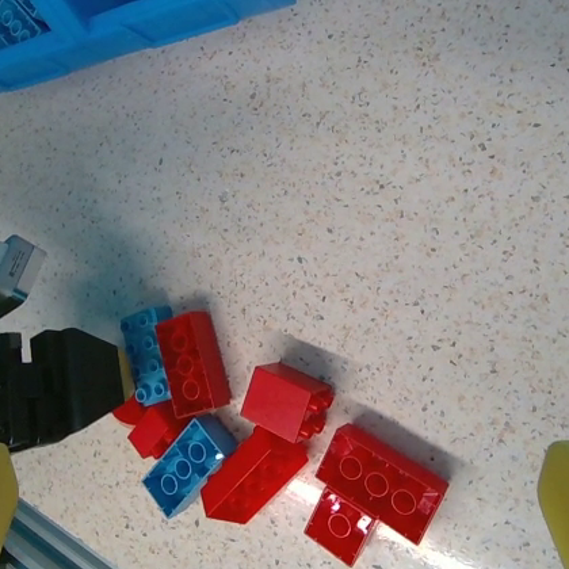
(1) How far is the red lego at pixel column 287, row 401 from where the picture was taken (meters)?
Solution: 0.299 m
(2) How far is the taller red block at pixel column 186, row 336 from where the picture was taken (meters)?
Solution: 0.345 m
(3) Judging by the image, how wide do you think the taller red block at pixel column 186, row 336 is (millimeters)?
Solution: 37 mm
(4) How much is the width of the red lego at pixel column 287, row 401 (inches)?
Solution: 1.9 in
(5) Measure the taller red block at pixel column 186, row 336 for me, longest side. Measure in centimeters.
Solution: 6.4 cm
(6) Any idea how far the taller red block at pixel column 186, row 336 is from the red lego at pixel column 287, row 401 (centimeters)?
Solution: 8.5 cm
